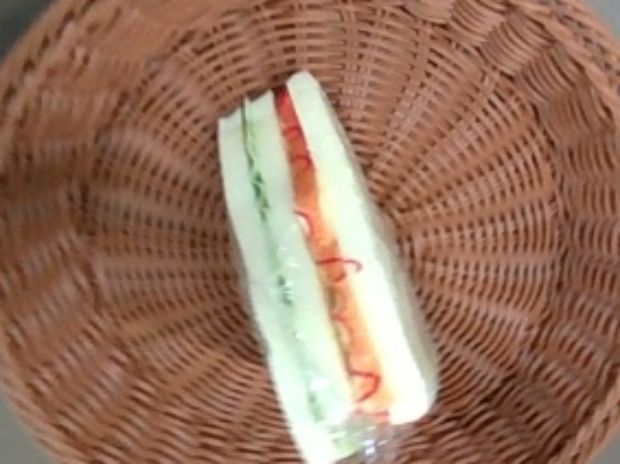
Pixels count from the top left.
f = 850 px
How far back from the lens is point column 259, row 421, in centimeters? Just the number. 41.7
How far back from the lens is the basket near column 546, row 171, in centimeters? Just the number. 37.0
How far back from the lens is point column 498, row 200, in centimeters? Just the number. 36.9
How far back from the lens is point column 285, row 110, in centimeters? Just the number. 34.0
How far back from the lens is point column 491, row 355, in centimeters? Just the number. 39.9
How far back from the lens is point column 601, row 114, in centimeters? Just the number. 32.2
